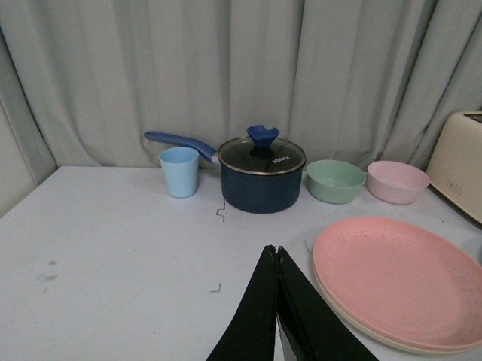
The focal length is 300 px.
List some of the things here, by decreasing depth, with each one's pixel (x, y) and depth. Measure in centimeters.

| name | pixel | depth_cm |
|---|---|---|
| pink bowl | [394, 182] | 66.4 |
| green bowl | [329, 180] | 66.1 |
| beige toaster | [454, 169] | 58.5 |
| light blue cup | [179, 165] | 55.6 |
| dark blue saucepan | [262, 192] | 53.5 |
| pink plate | [404, 286] | 41.3 |

